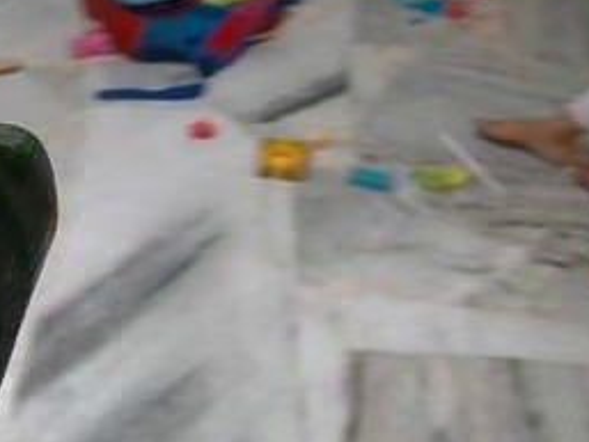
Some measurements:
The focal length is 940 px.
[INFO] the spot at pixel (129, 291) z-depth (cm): 119
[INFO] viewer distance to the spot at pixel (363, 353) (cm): 115
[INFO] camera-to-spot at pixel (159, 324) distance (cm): 115
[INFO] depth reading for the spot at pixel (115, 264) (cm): 122
